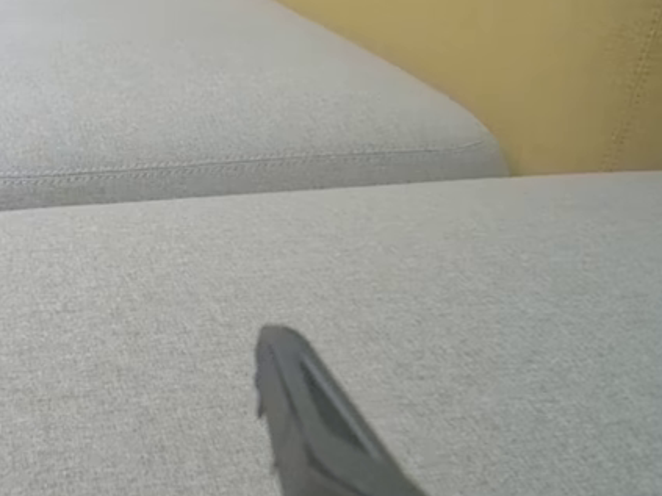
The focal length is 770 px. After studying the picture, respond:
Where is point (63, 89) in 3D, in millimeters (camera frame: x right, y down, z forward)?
(-241, -148, 679)

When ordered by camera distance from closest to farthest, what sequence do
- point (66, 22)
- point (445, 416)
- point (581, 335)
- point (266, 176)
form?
point (445, 416), point (581, 335), point (266, 176), point (66, 22)

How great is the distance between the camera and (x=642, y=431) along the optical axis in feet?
1.060

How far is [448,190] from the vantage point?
1.777 ft

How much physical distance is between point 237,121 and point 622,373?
1.383 ft

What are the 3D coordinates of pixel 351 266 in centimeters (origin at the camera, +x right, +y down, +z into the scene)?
(0.9, 1.0, 40.6)

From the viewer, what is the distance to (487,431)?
0.306 metres

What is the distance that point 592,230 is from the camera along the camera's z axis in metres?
0.484

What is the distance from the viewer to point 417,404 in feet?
1.028

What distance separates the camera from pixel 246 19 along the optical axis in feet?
3.240

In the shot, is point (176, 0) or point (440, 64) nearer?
point (440, 64)

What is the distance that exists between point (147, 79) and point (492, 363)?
49.2 cm

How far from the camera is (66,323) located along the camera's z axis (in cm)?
32.6

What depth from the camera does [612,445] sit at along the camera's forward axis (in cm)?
31.3

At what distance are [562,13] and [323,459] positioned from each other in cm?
76.0

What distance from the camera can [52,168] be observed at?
0.592 meters

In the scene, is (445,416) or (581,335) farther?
(581,335)

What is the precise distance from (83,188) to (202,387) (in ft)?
1.133

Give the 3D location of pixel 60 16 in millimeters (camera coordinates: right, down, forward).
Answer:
(-331, -294, 923)

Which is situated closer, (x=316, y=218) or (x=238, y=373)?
(x=238, y=373)

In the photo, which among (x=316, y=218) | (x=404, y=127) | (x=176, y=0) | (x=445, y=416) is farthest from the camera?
(x=176, y=0)

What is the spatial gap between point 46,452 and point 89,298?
0.105 m

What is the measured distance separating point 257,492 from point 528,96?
0.642m
